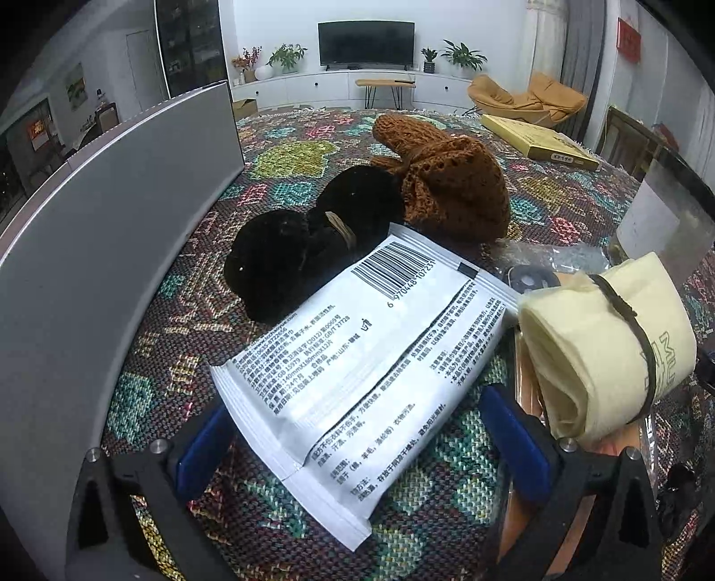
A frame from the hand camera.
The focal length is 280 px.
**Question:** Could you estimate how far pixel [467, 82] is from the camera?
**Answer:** approx. 1802mm

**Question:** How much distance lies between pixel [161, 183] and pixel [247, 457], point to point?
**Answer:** approx. 179mm

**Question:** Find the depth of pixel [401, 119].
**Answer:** approx. 164mm

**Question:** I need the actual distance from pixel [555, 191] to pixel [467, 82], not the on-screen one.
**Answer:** approx. 2641mm

